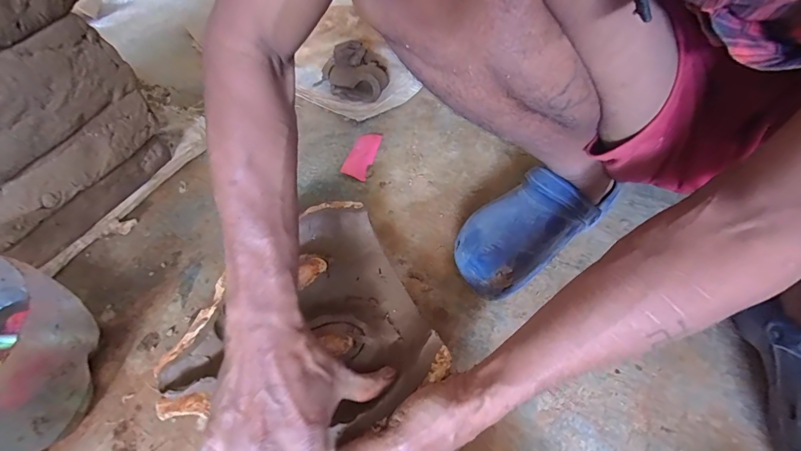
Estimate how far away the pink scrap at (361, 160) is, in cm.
64.3
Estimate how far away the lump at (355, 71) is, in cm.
75.3
